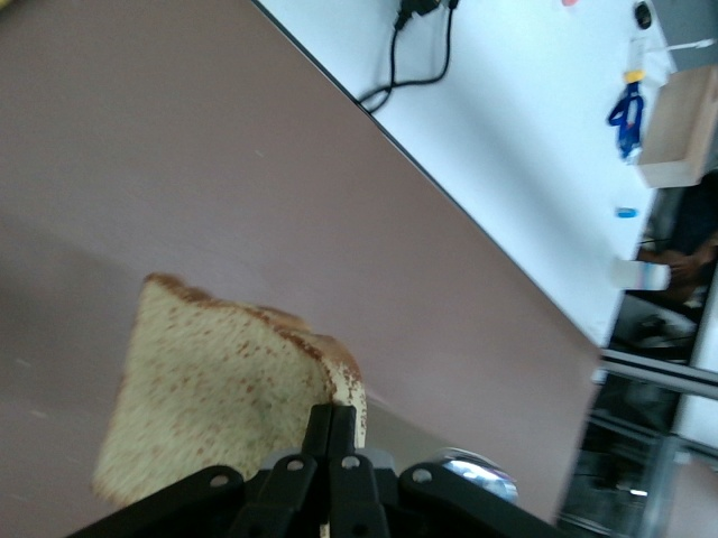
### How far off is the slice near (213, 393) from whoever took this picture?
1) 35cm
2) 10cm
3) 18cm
3

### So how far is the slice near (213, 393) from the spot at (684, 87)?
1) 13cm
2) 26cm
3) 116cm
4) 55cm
3

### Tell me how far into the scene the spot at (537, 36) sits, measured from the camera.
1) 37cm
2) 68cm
2

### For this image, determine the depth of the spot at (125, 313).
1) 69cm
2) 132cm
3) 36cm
3

